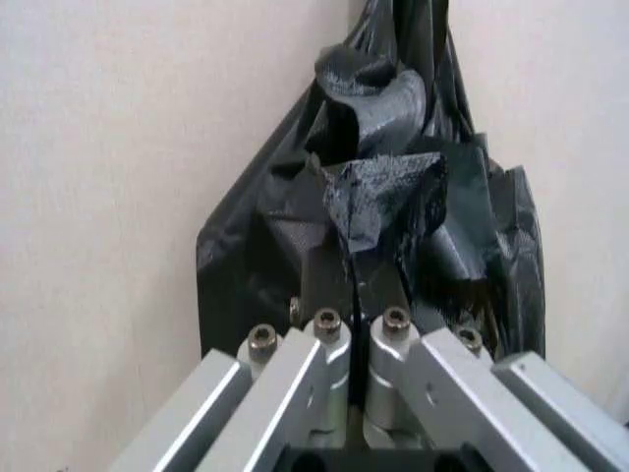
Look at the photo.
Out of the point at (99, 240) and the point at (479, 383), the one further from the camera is the point at (99, 240).
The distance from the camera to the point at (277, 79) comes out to 230 millimetres.
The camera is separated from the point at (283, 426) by 67 millimetres.
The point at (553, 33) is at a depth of 339 millimetres.
